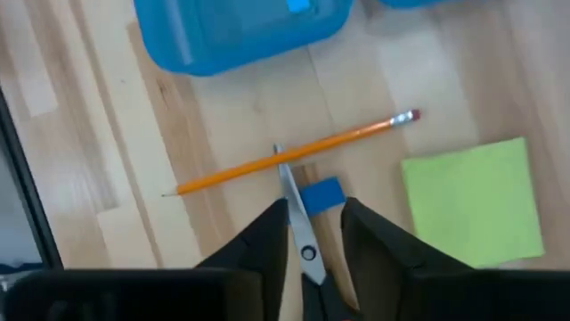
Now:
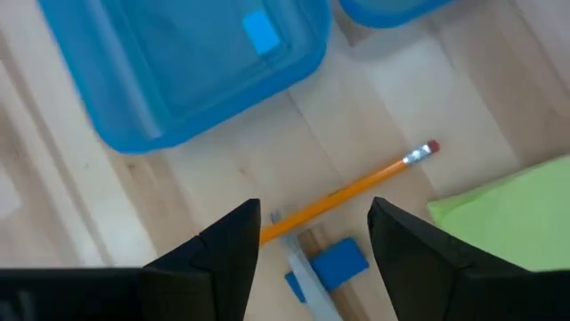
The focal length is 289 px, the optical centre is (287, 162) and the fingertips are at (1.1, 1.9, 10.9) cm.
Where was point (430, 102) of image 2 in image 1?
[421, 79]
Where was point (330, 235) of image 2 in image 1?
[319, 172]
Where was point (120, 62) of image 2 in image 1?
out of view
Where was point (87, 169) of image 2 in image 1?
[122, 85]
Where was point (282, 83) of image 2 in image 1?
[305, 39]
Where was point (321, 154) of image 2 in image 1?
[323, 106]
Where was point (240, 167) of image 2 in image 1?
[254, 105]
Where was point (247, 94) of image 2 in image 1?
[275, 42]
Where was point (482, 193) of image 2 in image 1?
[443, 156]
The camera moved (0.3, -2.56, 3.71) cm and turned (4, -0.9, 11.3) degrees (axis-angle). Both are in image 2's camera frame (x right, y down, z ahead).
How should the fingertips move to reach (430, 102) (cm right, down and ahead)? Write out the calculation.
Match in image 1: (421, 79)
Lens distortion: small
With the camera's turn undone = (421, 79) rotated by (-4, 0.9, -11.3) degrees = (407, 75)
Shift in y = 75 - 102 = -27 px
Pixels from centre = 75 - 162 = -87 px
Depth = (focal length * move down - pixels from centre * move ahead) / shift = (289 * (-2.56) - (-87) * 3.71) / (-27) = (-739.84 - (-322.77)) / (-27) = -417.07 / (-27) = 15.4 cm
Right of the camera = (x - centre x) * depth / focal length = (430 - 287) * 15.4 / 289 = 7.6 cm
Down from the camera = (y - centre y) * depth / focal length = (102 - 162) * 15.4 / 289 = -3.2 cm
Offset = (right, down, depth) - fingertips = (7.6, -3.2, 15.4) - (1.1, 1.9, 10.9) = (6.5, -5.1, 4.5) cm
Between the fingers? no
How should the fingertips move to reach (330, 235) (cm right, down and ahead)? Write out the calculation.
Match in image 1: (319, 172)
Lens distortion: small
With the camera's turn undone = (319, 172) rotated by (-4, 0.9, -11.3) degrees = (327, 185)
Shift in y = 185 - 235 = -50 px
Pixels from centre = 185 - 162 = 23 px
Depth = (focal length * move down - pixels from centre * move ahead) / shift = (289 * (-2.56) - 23 * 3.71) / (-50) = (-739.84 - 85.33) / (-50) = -825.17 / (-50) = 16.5 cm
Right of the camera = (x - centre x) * depth / focal length = (330 - 287) * 16.5 / 289 = 2.5 cm
Down from the camera = (y - centre y) * depth / focal length = (235 - 162) * 16.5 / 289 = 4.2 cm
Offset = (right, down, depth) - fingertips = (2.5, 4.2, 16.5) - (1.1, 1.9, 10.9) = (1.4, 2.3, 5.6) cm
Between the fingers? no
